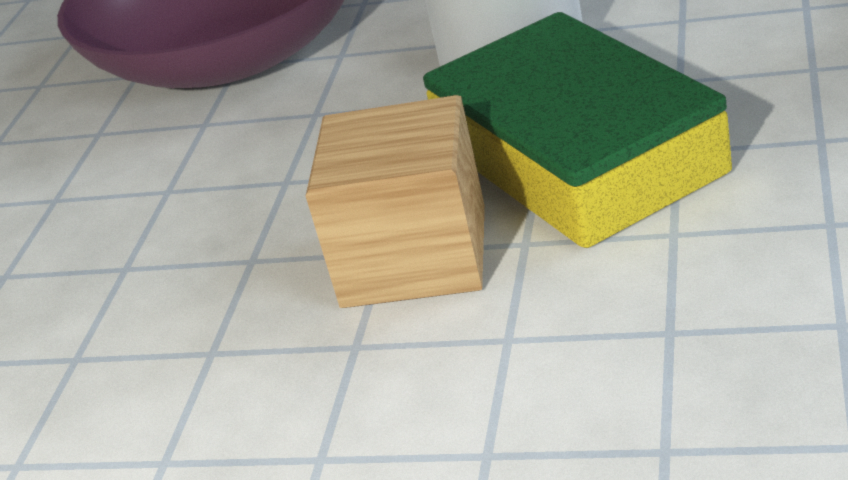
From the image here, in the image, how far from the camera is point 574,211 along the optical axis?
0.48m

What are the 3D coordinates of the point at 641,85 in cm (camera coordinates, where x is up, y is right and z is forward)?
(5.8, 8.2, 51.3)

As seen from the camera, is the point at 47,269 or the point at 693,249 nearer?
the point at 693,249

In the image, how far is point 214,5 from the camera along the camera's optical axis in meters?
0.72

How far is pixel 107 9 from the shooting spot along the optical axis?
2.298 ft

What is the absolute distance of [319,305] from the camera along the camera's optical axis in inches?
19.68

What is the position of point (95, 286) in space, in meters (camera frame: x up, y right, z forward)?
(-0.018, -0.130, 0.540)

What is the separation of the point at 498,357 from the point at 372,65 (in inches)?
9.03

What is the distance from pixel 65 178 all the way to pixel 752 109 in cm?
30.2

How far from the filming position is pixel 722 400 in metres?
0.42

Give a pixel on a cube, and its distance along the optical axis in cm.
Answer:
(398, 202), 46.5 cm

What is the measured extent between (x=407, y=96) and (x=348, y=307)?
5.87 inches

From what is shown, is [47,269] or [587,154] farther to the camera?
[47,269]

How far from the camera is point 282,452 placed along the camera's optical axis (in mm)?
440

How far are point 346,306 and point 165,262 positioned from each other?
92mm

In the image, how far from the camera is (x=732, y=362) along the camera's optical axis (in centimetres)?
43.1

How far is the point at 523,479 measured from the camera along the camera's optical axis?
0.41 meters

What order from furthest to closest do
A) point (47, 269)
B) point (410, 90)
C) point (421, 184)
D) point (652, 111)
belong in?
point (410, 90), point (47, 269), point (652, 111), point (421, 184)
